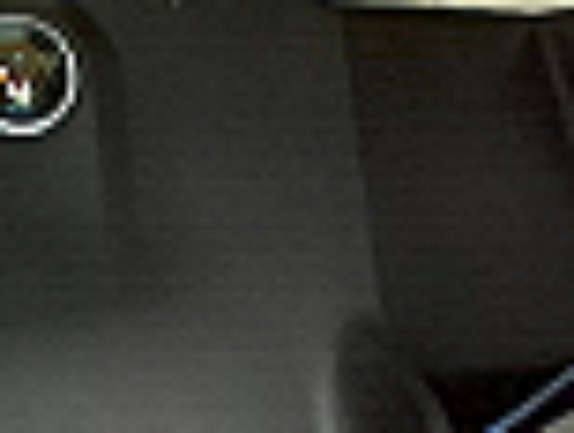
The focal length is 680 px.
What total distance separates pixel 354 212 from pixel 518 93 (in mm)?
180

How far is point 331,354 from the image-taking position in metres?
0.333

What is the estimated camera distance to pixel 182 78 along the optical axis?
341 mm

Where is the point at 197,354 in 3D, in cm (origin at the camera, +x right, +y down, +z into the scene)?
(-4.3, 6.6, 31.8)

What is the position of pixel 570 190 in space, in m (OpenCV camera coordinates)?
(0.183, -0.016, 0.457)

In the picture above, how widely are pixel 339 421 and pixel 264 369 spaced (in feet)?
0.145

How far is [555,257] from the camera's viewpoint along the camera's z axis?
43.9 cm

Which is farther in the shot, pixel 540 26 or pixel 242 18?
pixel 540 26

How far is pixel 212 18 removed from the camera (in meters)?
0.351

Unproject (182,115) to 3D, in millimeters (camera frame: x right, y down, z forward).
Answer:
(-52, -50, 338)

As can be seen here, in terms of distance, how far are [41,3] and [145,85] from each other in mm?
60

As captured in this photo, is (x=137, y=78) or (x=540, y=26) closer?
(x=137, y=78)

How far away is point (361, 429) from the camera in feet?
1.066

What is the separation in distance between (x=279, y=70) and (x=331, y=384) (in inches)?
6.38

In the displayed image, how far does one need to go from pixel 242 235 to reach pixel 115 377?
3.61 inches

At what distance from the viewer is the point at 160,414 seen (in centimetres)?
30.8

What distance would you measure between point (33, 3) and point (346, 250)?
192 millimetres

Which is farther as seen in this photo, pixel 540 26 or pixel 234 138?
pixel 540 26

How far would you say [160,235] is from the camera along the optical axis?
32.4 centimetres

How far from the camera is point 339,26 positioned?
37.3cm

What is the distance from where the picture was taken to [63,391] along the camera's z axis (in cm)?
30.0
